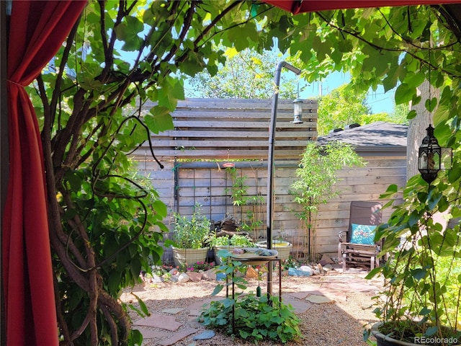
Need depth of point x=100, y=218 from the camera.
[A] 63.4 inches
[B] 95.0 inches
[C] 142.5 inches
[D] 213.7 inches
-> [C] 142.5 inches
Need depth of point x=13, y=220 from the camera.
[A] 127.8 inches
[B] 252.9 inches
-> [A] 127.8 inches
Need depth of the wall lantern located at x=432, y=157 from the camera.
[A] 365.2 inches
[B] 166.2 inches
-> [B] 166.2 inches
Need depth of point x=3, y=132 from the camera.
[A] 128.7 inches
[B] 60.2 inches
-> [A] 128.7 inches
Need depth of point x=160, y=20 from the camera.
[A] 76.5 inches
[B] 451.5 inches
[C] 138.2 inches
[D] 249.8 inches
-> [C] 138.2 inches
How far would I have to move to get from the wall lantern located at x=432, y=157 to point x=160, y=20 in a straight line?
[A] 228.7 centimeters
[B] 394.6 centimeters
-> [A] 228.7 centimeters
